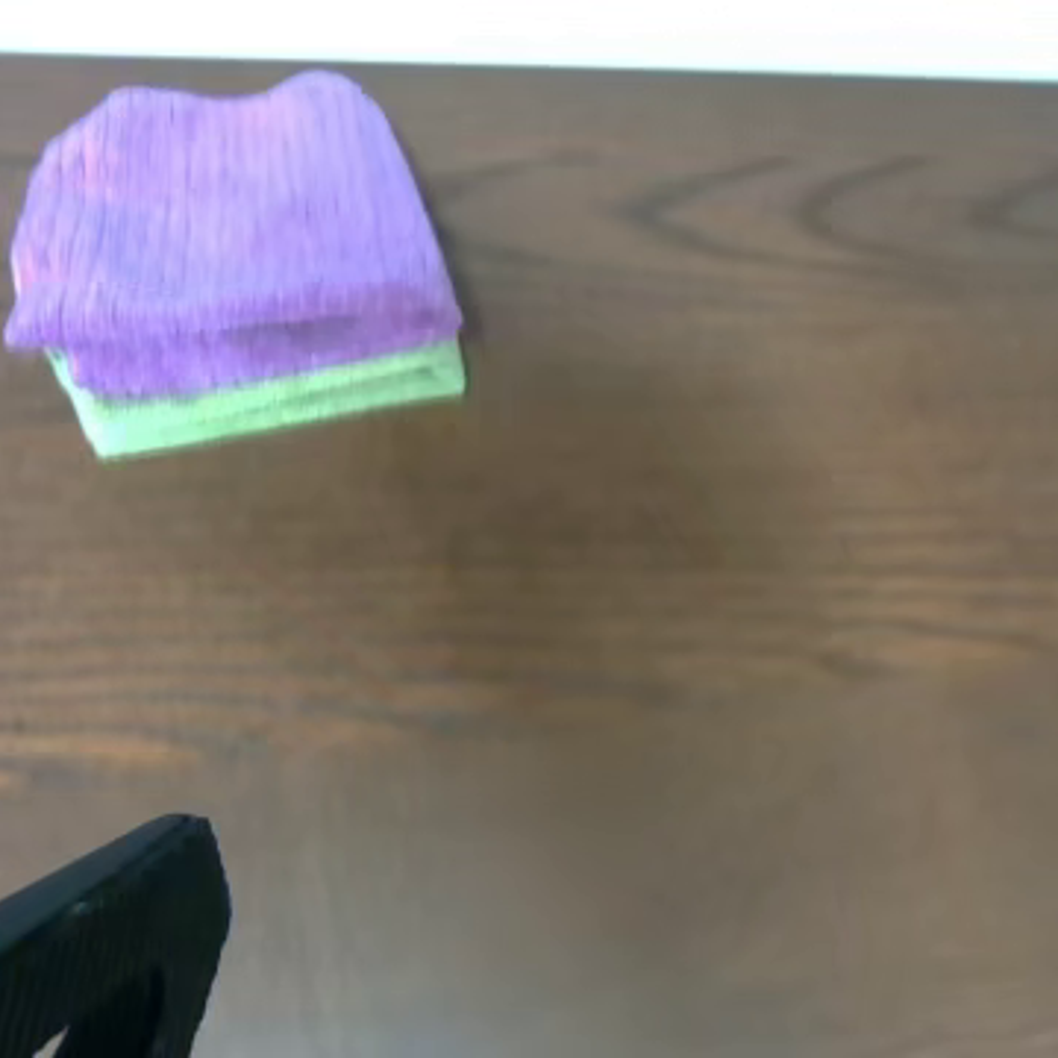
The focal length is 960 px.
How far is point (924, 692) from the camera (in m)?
0.41
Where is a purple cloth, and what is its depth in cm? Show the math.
Position in the image: (221, 248)
Endpoints: (14, 254), (426, 217)
Apparent size = sqrt((426 - 14)^2 + (254 - 217)^2) = 414 px
Actual size: about 15.1 cm
Distance from the camera = focal length * actual size / apparent size = 960 * 15.1 / 414 = 35.0 cm
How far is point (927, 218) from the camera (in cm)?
51.9
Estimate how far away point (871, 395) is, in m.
0.46
